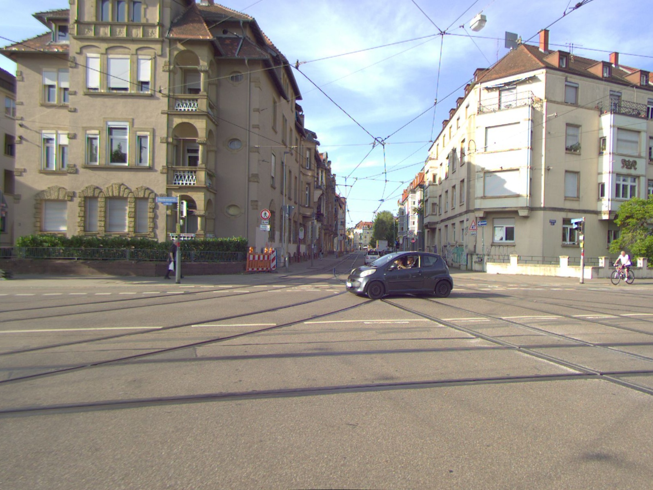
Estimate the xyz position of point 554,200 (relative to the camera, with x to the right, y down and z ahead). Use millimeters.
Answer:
(16721, -3146, 28963)

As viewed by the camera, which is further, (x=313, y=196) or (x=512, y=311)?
(x=313, y=196)

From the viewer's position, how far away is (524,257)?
2926 cm

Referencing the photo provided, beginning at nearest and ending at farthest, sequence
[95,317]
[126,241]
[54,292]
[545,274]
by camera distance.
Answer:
1. [95,317]
2. [54,292]
3. [126,241]
4. [545,274]

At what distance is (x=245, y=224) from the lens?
24725mm

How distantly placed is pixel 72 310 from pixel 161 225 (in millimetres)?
15314

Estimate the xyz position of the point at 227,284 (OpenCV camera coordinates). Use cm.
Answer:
(-343, 133, 1409)

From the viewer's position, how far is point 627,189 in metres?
31.0

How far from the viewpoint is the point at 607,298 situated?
12.7m

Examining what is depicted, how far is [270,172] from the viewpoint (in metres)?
29.7

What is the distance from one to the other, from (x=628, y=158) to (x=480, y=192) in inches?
447

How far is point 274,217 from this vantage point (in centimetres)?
3050

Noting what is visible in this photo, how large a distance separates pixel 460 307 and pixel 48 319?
8.85m

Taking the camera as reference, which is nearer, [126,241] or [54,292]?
[54,292]

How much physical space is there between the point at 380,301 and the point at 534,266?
18.4 m

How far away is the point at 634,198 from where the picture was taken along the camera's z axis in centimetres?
2711

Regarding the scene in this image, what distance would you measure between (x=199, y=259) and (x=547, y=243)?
24.0 m

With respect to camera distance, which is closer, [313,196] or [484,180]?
[484,180]

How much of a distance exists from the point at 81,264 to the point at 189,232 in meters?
5.71

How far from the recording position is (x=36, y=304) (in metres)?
8.83

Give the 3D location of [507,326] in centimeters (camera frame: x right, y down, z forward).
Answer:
(346, 150, 758)

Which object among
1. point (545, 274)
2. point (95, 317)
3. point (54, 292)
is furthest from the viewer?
point (545, 274)

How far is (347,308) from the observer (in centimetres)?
935
